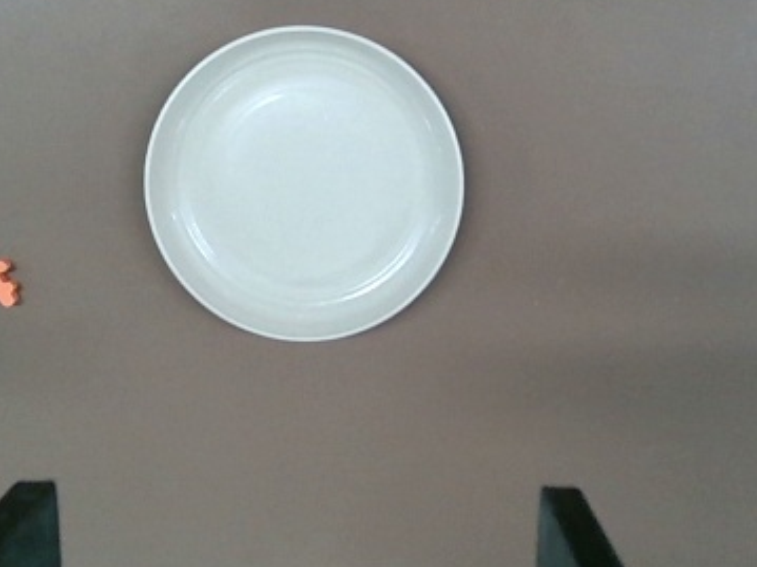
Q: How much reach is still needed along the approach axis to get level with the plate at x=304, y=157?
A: 14.5 inches.
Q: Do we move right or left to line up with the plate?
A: Left.
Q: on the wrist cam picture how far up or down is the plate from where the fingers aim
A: Up: 2.0 inches.
